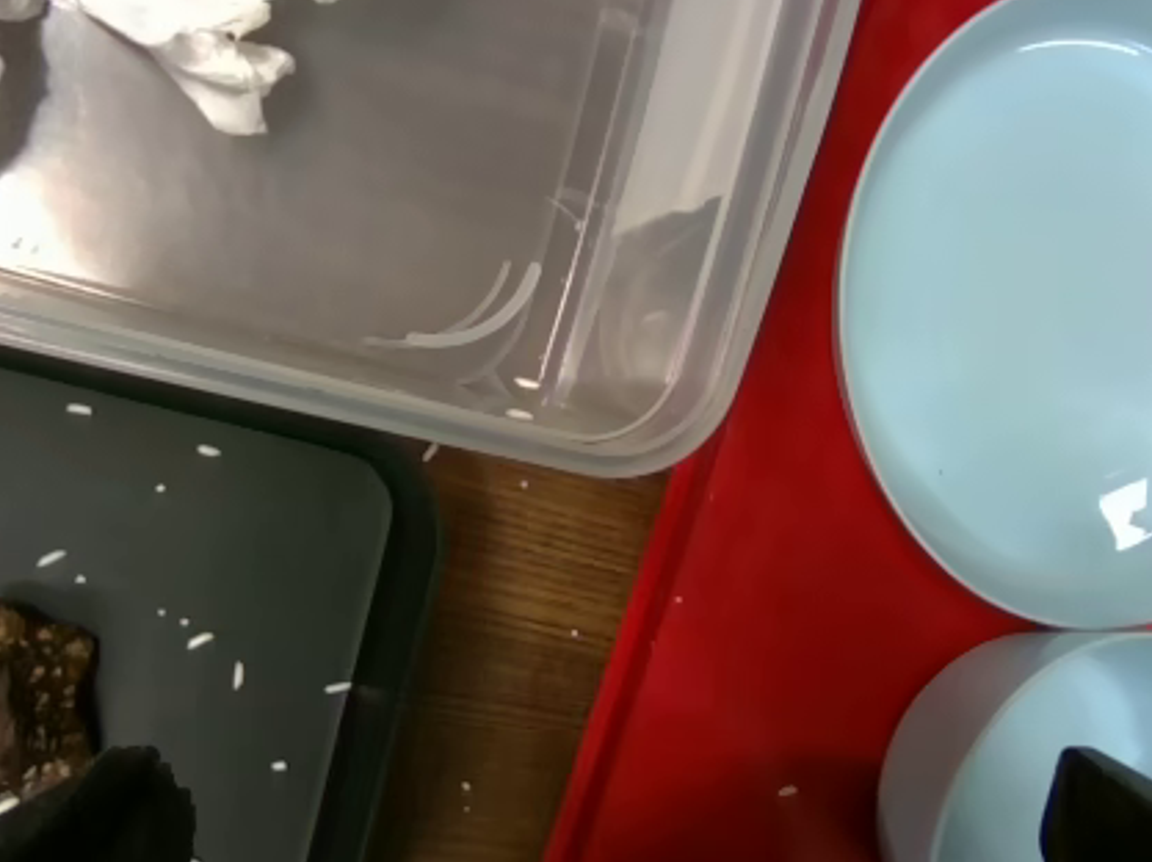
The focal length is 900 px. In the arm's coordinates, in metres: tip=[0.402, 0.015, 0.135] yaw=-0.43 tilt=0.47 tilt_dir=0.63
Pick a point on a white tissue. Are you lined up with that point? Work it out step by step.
White tissue: pixel (194, 51)
Spot straight below the gripper: (479, 576)
Error right in the image ≈ -0.064 m
Error up in the image ≈ 0.119 m
Image right, in the arm's axes = (cos(yaw), sin(yaw)) = (cos(-0.43), sin(-0.43)) = (0.909, -0.417)
Image up, in the arm's axes = (-sin(yaw), cos(yaw)) = (0.417, 0.909)
Move = error right × image right + error up × image up = -0.064 × (0.909, -0.417) + 0.119 × (0.417, 0.909) = (-0.009, 0.135) m
Goal = tip + move = (0.402, 0.015) + (-0.009, 0.135) = (0.393, 0.150) m
Length of the move = √((-0.009)² + 0.135²) = 0.135 m
Lined up (within 0.02 m)? 0.135 ≥ 0.02, so no
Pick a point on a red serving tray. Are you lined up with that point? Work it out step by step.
Red serving tray: pixel (797, 623)
Spot straight below the gripper: (479, 576)
Error right in the image ≈ 0.090 m
Error up in the image ≈ -0.016 m
Image right, in the arm's axes = (cos(yaw), sin(yaw)) = (cos(-0.43), sin(-0.43)) = (0.909, -0.417)
Image up, in the arm's axes = (-sin(yaw), cos(yaw)) = (0.417, 0.909)
Move = error right × image right + error up × image up = 0.090 × (0.909, -0.417) + (-0.016) × (0.417, 0.909) = (0.075, -0.052) m
Goal = tip + move = (0.402, 0.015) + (0.075, -0.052) = (0.477, -0.037) m
Length of the move = √(0.075² + (-0.052)²) = 0.091 m
Lined up (within 0.02 m)? 0.091 ≥ 0.02, so no
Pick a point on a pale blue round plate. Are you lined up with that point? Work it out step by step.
Pale blue round plate: pixel (1109, 291)
Spot straight below the gripper: (479, 576)
Error right in the image ≈ 0.189 m
Error up in the image ≈ 0.084 m
Image right, in the arm's axes = (cos(yaw), sin(yaw)) = (cos(-0.43), sin(-0.43)) = (0.909, -0.417)
Image up, in the arm's axes = (-sin(yaw), cos(yaw)) = (0.417, 0.909)
Move = error right × image right + error up × image up = 0.189 × (0.909, -0.417) + 0.084 × (0.417, 0.909) = (0.207, -0.002) m
Goal = tip + move = (0.402, 0.015) + (0.207, -0.002) = (0.609, 0.013) m
Length of the move = √(0.207² + (-0.002)²) = 0.207 m
Lined up (within 0.02 m)? 0.207 ≥ 0.02, so no
